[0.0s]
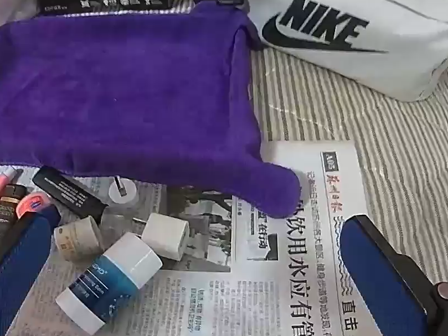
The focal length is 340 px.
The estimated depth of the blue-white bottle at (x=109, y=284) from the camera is 0.20 m.
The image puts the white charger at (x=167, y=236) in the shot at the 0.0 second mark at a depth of 0.23 m.
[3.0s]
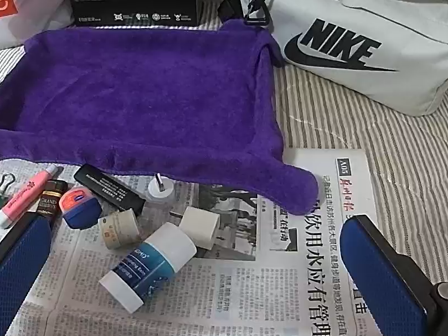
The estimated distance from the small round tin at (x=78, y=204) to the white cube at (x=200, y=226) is 0.11 m.
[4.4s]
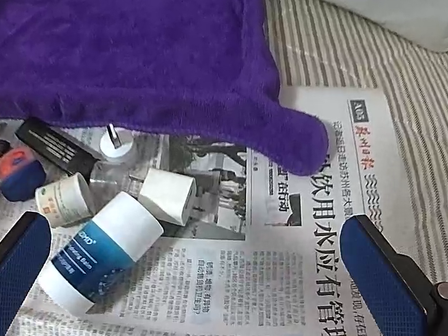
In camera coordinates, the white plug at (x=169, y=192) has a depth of 0.20 m.
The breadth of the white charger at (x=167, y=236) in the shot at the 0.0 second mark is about 0.03 m.
